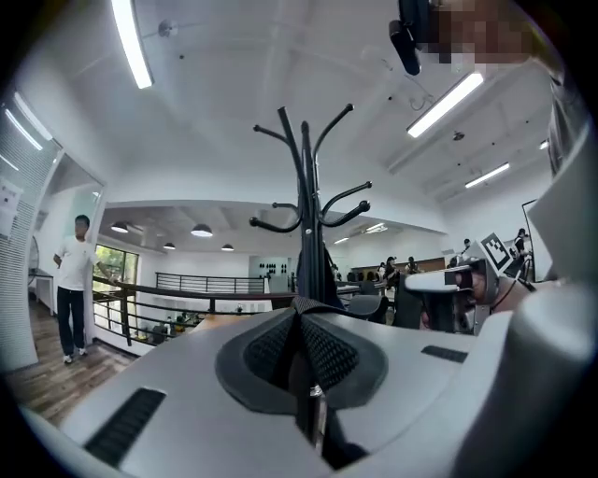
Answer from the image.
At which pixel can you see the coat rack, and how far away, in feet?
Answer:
(304, 216), 1.0 ft
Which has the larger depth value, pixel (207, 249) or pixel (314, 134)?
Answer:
pixel (207, 249)
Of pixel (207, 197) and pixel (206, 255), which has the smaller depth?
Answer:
pixel (207, 197)
